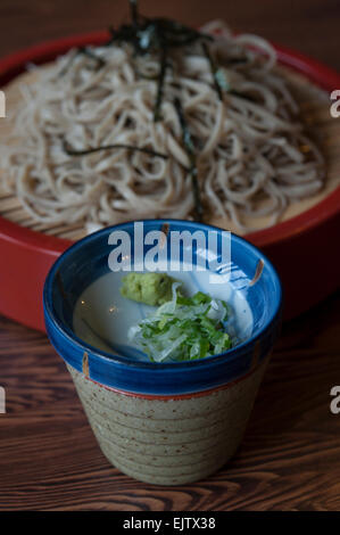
Prompt: Compared with the textured stoneware cup located at [164, 393], is the dark seaweed piece located at [191, 159] farther from the camera?
Response: yes

Prompt: What's the z-distance of the blue rim of cup located at [127, 364] from the camera, in mm? A rough figure will do. Reply in plain English.
Response: Relative to the camera, the blue rim of cup located at [127, 364] sits at a depth of 329 mm.

Prompt: In this image, is the surface at [315, 298] over 240 mm away from the camera?
Response: yes

Prompt: What depth does the camera see the surface at [278, 199] at, in mm? A rough figure will do. Reply in plain English.
Response: From where the picture was taken, the surface at [278, 199] is about 457 mm away.

Prompt: What is the distance between the camera and the surface at [66, 458], in mm? A rough figure will do. Reply in plain English.
Response: The picture puts the surface at [66, 458] at a depth of 393 mm.

